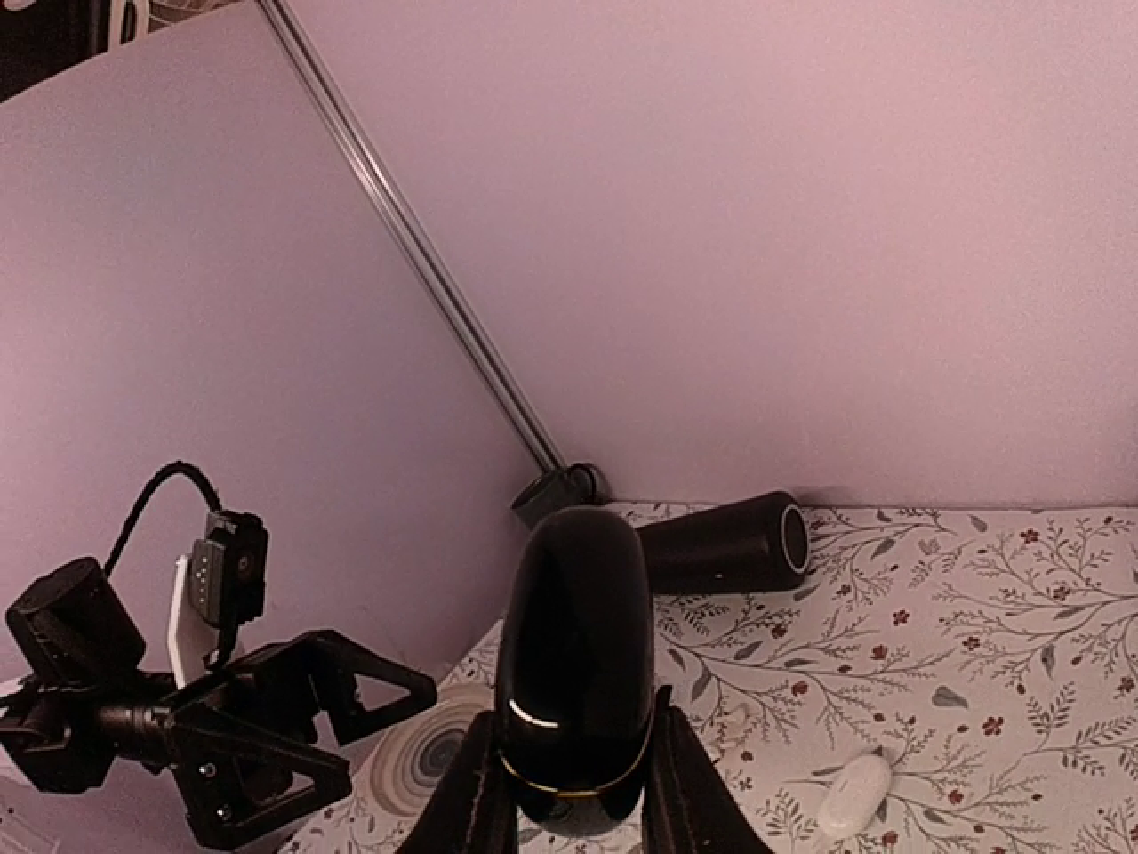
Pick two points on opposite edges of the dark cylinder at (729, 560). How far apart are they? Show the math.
Real size ≈ 8.5 cm
Edges: (716, 508), (737, 591)
Apparent size = √((737 − 716)² + (591 − 508)²) = 86 px
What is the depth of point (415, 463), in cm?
80.1
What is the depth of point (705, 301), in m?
0.583
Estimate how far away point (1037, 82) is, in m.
0.274
